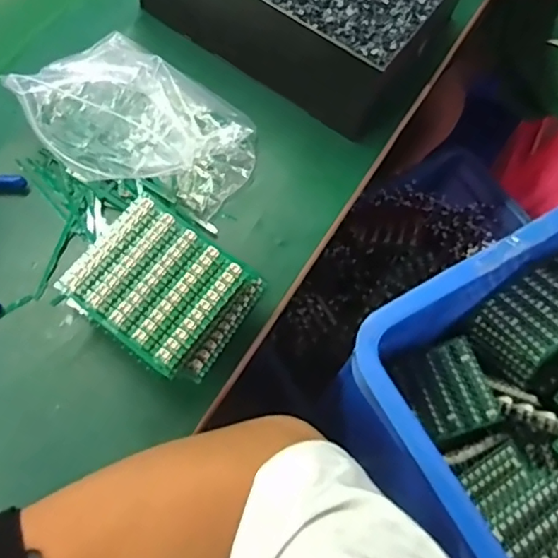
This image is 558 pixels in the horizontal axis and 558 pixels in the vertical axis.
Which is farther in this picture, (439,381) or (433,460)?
(439,381)

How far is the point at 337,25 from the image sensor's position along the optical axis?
1.533 ft

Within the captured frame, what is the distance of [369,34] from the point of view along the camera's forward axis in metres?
0.47

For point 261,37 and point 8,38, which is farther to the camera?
point 8,38

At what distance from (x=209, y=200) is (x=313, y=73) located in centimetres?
17.0

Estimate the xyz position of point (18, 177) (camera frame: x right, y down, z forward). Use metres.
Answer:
(-0.194, -0.076, 0.406)

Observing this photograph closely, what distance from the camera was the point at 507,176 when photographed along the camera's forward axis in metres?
1.20

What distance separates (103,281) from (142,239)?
0.119ft

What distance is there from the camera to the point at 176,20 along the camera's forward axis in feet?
1.57

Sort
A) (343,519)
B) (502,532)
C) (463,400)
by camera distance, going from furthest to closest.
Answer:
1. (463,400)
2. (502,532)
3. (343,519)

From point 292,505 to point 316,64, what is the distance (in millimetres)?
371

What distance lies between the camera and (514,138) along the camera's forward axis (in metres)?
1.28

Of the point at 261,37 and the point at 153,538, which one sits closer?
the point at 153,538

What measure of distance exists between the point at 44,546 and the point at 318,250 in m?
0.26

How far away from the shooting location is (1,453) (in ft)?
1.17

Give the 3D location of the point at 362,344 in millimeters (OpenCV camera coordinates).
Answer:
(64, 49, 450)

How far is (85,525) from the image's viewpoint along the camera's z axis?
30.0cm

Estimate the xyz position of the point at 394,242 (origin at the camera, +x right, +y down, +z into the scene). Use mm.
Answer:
(162, -54, 818)

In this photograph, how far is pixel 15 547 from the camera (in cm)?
29.2

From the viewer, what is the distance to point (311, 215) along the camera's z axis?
17.32 inches

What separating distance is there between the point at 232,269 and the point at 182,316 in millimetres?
42

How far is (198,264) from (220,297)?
2.5 centimetres

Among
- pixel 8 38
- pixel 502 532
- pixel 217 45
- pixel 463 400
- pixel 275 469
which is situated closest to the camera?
pixel 275 469
